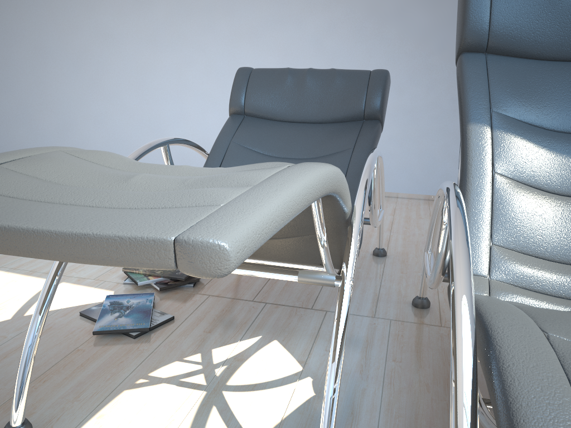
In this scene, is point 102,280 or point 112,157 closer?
point 112,157

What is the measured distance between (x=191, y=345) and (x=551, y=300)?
1.11 m

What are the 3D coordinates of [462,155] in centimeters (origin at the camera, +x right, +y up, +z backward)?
(49, 16, -138)

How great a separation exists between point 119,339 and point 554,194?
144cm

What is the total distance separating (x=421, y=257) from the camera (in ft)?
8.66

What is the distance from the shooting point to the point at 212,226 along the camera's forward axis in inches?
23.5

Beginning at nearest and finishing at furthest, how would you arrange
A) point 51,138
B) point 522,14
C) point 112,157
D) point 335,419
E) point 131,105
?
point 335,419
point 112,157
point 522,14
point 131,105
point 51,138

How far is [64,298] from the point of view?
6.64 feet

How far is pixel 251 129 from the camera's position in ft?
7.31

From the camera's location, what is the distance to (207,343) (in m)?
1.70

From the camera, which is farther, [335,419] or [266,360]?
[266,360]

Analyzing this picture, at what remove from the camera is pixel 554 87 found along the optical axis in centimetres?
144

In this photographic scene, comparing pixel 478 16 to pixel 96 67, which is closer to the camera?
pixel 478 16

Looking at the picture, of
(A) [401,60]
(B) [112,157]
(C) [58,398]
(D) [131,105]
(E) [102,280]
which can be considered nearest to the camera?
(B) [112,157]

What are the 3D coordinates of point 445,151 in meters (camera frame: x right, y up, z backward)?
(1.27, 0.50, -3.91)

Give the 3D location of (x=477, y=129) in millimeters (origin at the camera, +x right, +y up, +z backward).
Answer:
(534, 235, -1378)

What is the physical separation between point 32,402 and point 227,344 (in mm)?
605

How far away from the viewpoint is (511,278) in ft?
3.97

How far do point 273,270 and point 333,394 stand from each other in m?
0.32

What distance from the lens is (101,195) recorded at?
2.57 feet

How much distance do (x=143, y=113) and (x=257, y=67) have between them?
1.16 metres

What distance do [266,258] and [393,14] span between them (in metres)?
3.07

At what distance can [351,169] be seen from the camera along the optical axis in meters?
1.92
